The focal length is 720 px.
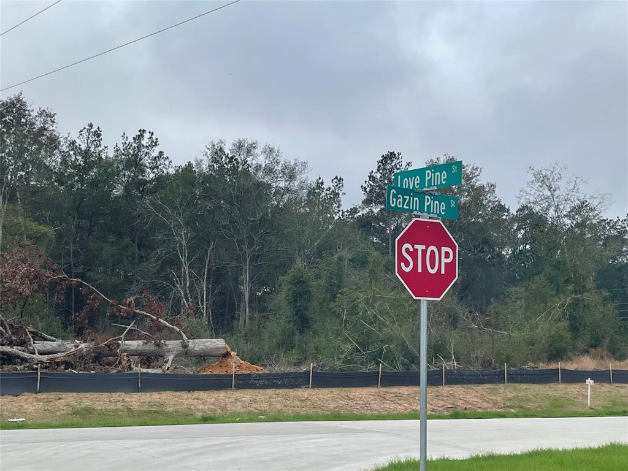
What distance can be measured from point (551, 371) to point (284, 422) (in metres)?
16.5

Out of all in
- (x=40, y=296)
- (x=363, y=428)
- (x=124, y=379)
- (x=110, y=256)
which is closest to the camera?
(x=363, y=428)

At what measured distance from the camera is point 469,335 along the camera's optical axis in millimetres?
37562

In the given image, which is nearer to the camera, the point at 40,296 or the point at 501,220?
the point at 40,296

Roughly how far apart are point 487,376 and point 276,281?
2948 centimetres

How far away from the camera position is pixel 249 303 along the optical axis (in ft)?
194

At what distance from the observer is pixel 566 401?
96.0 feet

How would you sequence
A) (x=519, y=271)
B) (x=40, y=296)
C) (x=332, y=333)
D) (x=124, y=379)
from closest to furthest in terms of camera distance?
(x=124, y=379)
(x=332, y=333)
(x=40, y=296)
(x=519, y=271)

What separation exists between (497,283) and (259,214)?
25.9m

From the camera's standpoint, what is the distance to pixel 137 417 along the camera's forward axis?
20.8 meters

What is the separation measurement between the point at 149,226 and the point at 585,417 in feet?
127

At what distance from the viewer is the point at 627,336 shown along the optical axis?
49.7 meters

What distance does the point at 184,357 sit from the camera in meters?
28.6

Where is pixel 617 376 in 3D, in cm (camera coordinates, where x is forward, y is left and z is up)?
(3434, -1453, -677)

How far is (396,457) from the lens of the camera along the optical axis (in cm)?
1277

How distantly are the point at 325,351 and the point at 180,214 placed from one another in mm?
23520

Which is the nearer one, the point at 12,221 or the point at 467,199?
the point at 12,221

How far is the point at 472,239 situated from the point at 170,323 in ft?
148

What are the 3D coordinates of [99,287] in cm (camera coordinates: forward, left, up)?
(5166, 1544, -378)

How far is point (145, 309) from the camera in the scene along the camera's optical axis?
30047 millimetres

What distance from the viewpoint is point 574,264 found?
5072cm

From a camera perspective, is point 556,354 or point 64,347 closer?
point 64,347

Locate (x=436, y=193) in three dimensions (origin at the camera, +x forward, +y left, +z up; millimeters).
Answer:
(8031, -1371, 471)
